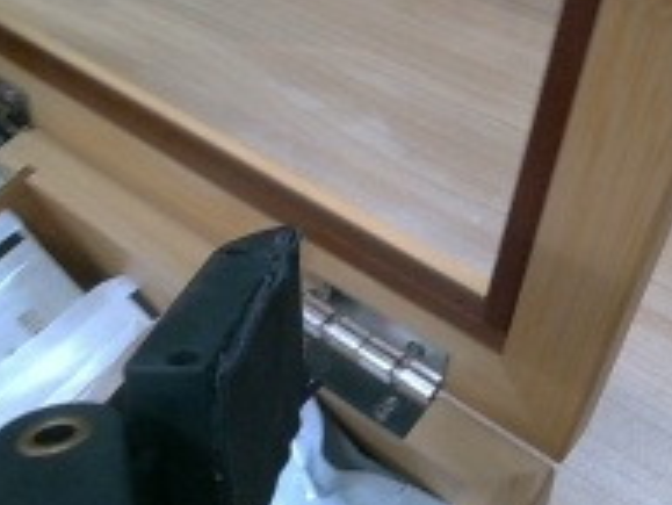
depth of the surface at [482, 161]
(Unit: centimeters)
~28.3 cm
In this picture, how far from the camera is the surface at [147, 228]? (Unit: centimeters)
~18.8 cm
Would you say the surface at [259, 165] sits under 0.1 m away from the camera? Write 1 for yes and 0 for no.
0
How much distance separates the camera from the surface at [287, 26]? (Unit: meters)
~0.346 m
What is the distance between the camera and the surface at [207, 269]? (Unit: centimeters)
~9.0 cm
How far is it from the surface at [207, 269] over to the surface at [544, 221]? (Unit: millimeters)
~54 mm
